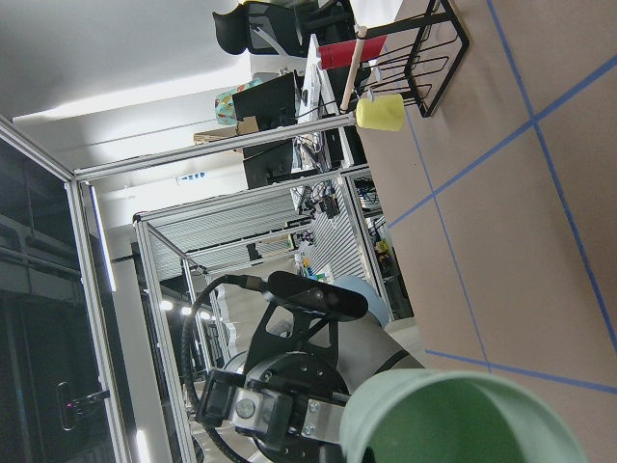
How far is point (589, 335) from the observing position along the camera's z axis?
2.144ft

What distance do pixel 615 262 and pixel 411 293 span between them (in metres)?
0.831

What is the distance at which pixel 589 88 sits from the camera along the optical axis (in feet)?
1.783

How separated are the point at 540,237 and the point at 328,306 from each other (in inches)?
19.68

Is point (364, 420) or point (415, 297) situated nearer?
point (364, 420)

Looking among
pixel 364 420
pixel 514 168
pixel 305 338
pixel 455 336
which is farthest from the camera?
pixel 455 336

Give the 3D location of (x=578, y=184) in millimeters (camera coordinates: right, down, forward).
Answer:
(365, -61, 600)

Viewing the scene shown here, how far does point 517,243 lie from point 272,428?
2.113ft

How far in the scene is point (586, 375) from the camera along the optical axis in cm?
68.0

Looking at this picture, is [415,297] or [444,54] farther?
[415,297]

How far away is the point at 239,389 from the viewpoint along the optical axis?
0.922 feet

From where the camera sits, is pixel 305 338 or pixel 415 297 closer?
pixel 305 338

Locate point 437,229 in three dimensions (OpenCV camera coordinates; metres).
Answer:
(0.311, -0.002, 1.076)

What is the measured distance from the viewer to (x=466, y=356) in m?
1.096

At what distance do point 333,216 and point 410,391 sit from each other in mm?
2167

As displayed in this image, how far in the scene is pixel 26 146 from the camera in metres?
1.182

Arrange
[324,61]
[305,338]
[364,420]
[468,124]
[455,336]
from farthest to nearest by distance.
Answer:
[324,61] > [455,336] > [468,124] > [305,338] > [364,420]

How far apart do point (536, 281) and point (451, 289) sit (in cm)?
34.4

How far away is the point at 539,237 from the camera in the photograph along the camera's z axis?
71.1 cm

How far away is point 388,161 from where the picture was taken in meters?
1.286

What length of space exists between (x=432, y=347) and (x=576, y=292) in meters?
0.708

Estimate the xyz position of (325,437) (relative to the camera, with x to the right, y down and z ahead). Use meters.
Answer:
(0.010, 0.125, 0.267)

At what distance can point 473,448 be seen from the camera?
23.0cm
